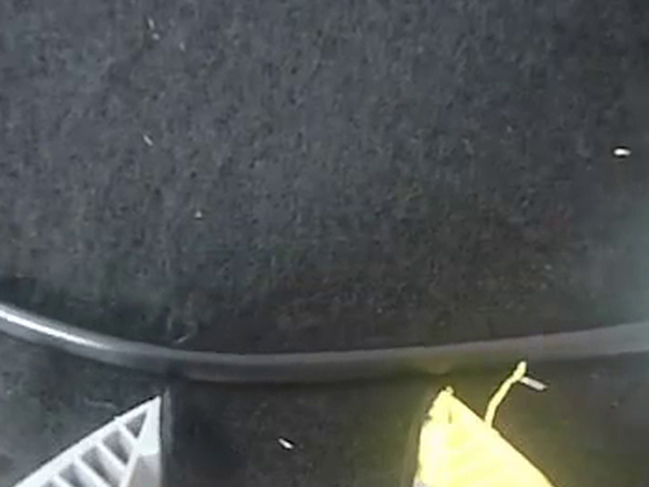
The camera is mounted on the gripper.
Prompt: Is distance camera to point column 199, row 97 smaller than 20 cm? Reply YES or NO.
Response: YES

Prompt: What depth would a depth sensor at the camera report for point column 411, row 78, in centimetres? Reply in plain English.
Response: That's 12.3 cm.

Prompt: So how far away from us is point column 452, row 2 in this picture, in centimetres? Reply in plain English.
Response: Point column 452, row 2 sits about 12.2 cm away.

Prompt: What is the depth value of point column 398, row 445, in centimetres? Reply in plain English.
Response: Roughly 12.8 cm.

